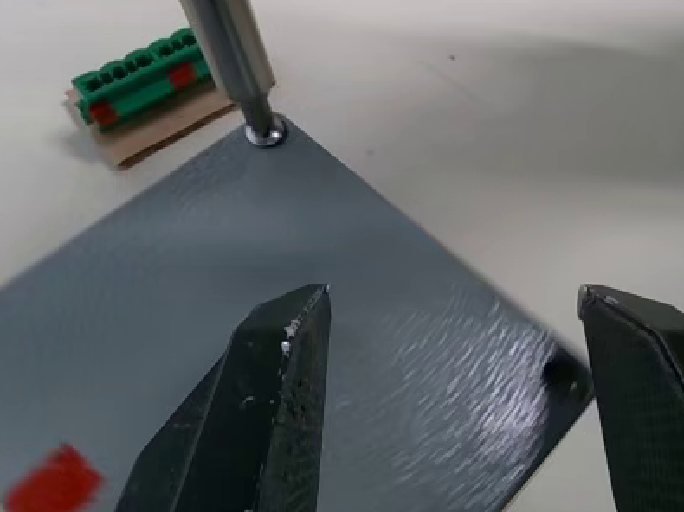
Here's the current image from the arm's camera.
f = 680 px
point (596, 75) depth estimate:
21.1 cm.
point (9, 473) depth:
10.9 cm.
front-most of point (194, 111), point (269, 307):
Point (269, 307).
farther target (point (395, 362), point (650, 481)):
Point (395, 362).
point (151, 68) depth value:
18.2 cm.
